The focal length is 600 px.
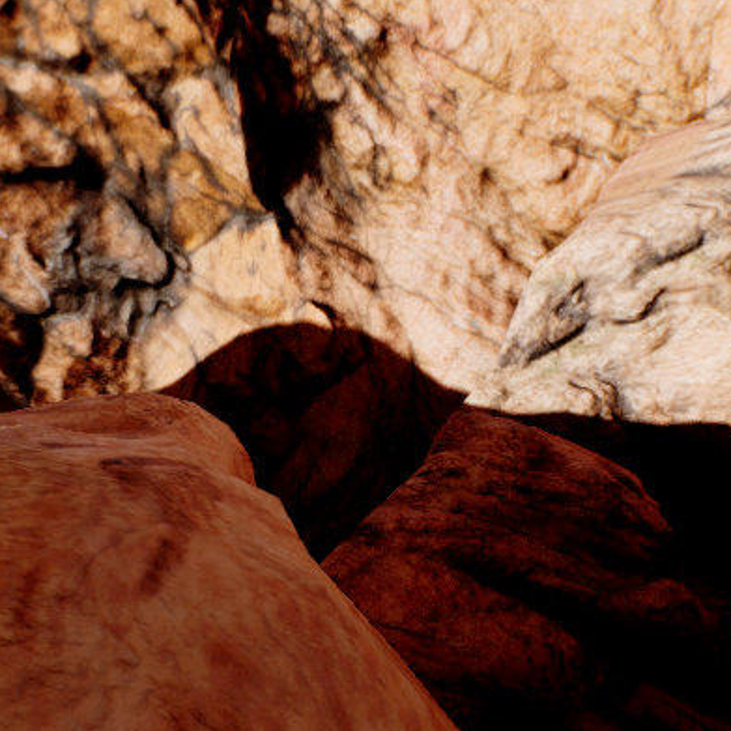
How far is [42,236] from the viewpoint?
15722mm

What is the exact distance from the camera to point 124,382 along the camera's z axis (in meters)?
16.2

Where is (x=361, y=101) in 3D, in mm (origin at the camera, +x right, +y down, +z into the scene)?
(-142, -6850, 16336)

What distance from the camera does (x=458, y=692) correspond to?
7.76 m

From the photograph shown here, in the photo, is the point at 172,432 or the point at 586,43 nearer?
the point at 172,432

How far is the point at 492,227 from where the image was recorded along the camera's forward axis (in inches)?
643

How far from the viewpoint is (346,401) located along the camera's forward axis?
559 inches

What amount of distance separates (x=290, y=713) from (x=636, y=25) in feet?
63.6

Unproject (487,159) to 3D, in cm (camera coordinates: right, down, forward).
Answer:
(318, -538, 1652)

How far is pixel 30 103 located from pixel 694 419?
16695mm

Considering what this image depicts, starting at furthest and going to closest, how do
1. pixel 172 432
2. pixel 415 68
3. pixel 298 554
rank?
pixel 415 68
pixel 172 432
pixel 298 554

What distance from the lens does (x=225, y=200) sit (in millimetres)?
15597

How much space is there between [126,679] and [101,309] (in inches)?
672

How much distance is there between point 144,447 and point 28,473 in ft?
4.93

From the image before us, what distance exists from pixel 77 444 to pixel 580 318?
12451mm

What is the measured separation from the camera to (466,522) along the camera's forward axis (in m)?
9.73

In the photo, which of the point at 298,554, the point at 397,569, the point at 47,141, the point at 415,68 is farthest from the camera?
the point at 415,68

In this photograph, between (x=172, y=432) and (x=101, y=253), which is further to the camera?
(x=101, y=253)

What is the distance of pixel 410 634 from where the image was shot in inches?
329

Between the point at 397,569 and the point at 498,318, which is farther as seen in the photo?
the point at 498,318

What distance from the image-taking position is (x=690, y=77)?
17.1m

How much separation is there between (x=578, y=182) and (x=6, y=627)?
1750 centimetres

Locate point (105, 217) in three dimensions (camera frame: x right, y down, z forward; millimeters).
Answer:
(-6941, -3868, 15977)
